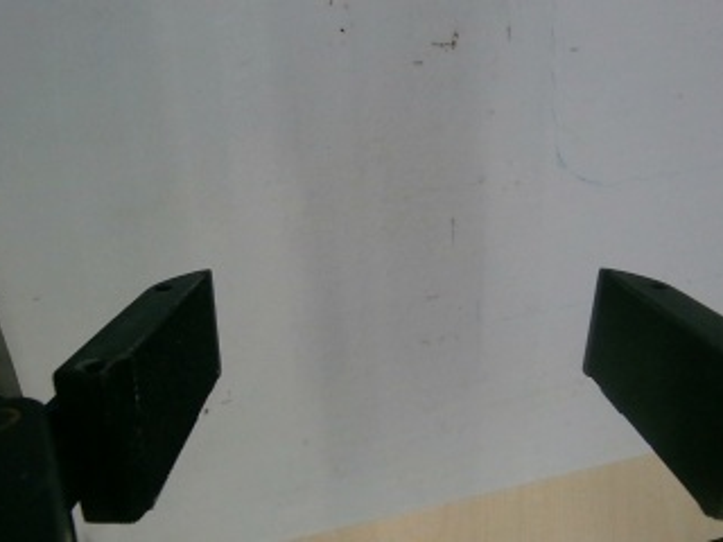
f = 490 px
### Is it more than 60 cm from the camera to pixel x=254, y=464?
no

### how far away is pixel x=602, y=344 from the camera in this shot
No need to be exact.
Maybe 10 cm.

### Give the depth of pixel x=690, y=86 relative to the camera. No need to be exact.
It's 29 cm away.

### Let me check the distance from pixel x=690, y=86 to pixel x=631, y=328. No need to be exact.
Best guess: 27 cm.

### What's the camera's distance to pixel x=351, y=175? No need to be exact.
Close to 26 cm.

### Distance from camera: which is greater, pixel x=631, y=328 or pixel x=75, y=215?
Pixel x=75, y=215, by depth.

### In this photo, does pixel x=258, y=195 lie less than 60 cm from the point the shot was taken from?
yes

